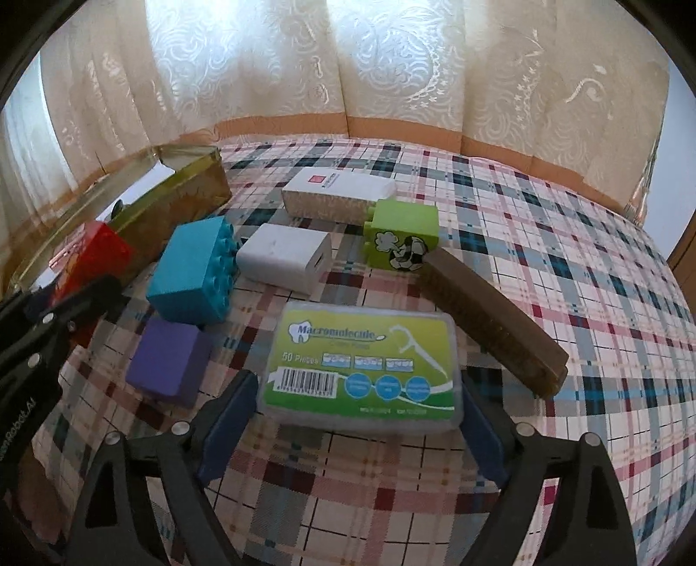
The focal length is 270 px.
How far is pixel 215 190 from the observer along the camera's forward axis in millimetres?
202

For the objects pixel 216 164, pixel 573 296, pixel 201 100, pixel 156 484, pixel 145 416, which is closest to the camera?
pixel 156 484

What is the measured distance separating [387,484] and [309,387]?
53 millimetres

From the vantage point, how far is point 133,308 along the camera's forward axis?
0.146m

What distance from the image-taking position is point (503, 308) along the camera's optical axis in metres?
0.115

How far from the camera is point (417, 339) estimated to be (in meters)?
0.104

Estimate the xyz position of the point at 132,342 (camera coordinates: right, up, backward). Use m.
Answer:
(-0.142, -0.028, -0.129)

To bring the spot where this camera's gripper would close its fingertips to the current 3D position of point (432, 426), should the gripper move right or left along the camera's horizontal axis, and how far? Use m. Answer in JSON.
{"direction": "right", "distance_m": 0.028}

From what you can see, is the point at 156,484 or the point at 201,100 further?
the point at 201,100

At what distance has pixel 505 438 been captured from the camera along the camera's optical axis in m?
0.064

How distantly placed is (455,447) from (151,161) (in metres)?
0.443

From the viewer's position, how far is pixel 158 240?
0.568ft

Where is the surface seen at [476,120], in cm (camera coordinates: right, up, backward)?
(15.2, 21.9, -24.7)

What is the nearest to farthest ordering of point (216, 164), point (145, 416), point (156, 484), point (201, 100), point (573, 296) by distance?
point (156, 484)
point (145, 416)
point (573, 296)
point (216, 164)
point (201, 100)

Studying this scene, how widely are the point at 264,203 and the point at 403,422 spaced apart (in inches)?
7.95

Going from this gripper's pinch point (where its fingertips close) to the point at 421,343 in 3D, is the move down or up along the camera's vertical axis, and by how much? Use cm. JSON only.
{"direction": "up", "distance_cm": 1.9}

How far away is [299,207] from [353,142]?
170 mm

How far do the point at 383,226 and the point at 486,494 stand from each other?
0.144m

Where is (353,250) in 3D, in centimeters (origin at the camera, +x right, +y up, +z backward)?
(0.1, 3.2, -17.3)

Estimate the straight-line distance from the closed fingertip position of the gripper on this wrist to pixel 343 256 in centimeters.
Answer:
7.6

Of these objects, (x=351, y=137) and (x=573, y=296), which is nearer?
(x=573, y=296)

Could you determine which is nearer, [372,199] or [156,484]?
[156,484]

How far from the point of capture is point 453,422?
3.40 inches

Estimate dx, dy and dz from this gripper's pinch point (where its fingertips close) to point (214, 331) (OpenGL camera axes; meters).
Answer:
(-0.078, 0.019, -0.007)

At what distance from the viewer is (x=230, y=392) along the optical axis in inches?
3.36

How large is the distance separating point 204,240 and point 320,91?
0.258 meters

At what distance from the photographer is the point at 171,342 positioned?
110mm
